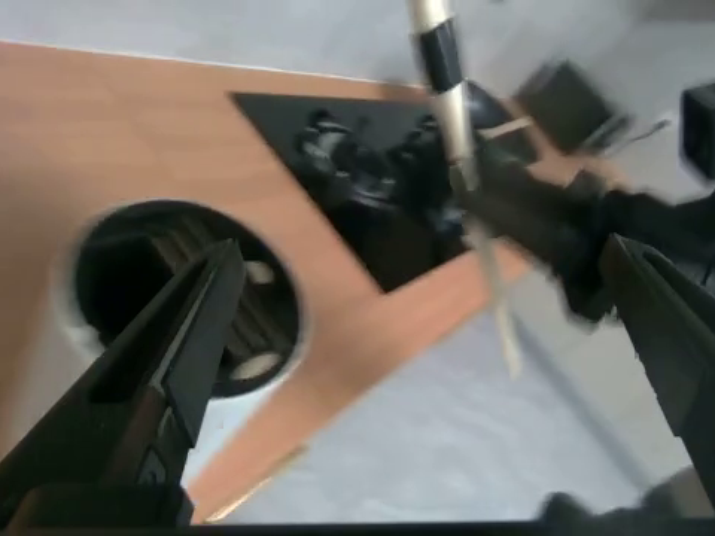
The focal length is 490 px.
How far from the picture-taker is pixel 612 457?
93.21 inches

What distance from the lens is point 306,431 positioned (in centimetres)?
48.7

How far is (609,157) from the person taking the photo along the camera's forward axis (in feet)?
6.229

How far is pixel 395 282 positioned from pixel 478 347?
1590 millimetres

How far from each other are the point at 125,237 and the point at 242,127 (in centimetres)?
51.9

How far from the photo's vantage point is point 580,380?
222.2 cm

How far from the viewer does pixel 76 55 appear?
61.9 cm

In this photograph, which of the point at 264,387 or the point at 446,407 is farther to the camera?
the point at 446,407

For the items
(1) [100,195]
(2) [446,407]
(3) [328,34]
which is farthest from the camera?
(2) [446,407]

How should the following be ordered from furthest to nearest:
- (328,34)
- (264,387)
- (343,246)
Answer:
(328,34)
(343,246)
(264,387)

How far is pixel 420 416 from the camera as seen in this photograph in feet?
5.778

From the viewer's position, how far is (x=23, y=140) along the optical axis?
19.57 inches

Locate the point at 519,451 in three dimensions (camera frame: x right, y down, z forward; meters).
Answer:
(0.690, 0.787, 2.008)

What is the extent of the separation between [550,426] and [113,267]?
2.356 m

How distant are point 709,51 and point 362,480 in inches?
74.30

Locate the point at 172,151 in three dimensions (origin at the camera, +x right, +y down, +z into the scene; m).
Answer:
(-0.230, -0.145, 0.617)

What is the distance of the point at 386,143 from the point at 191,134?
0.456m

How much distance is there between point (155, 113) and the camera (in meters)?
0.641

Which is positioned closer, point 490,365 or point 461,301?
point 461,301

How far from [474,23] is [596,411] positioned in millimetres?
1887

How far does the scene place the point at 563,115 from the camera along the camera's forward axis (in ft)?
5.333

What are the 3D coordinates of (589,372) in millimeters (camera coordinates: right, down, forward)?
(1080, 491, 2176)
